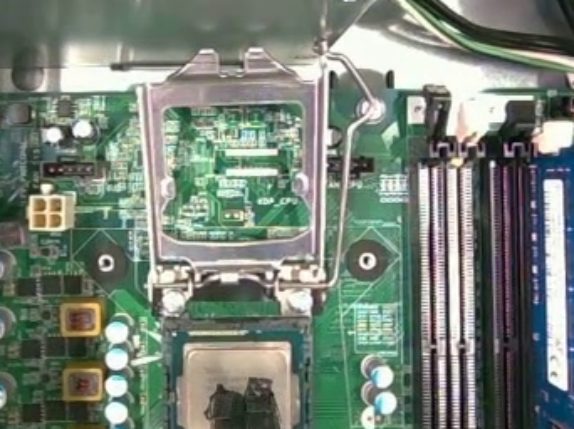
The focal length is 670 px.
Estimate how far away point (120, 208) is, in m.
0.192
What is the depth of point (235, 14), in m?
0.138
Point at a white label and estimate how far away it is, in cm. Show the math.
Pixel: (554, 265)
Edges: (553, 180), (558, 387)
Size in pixels = √((558 − 553)² + (387 − 180)²) = 207 px
Real size ≈ 5.3 cm
Depth = focal length × real size ÷ size in pixels = 670 × 5.3 ÷ 207 = 17.2 cm
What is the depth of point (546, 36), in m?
0.194
